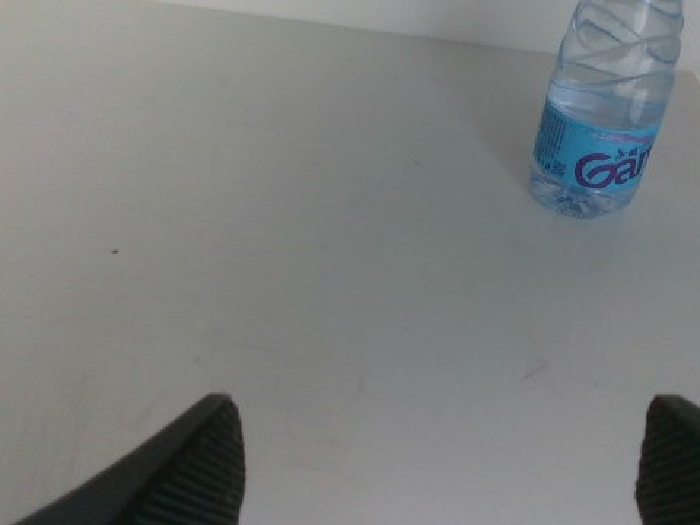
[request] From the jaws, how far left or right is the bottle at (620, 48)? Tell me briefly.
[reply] From here, 101 millimeters to the right.
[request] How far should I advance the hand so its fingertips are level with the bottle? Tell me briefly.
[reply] Estimated 260 millimeters.
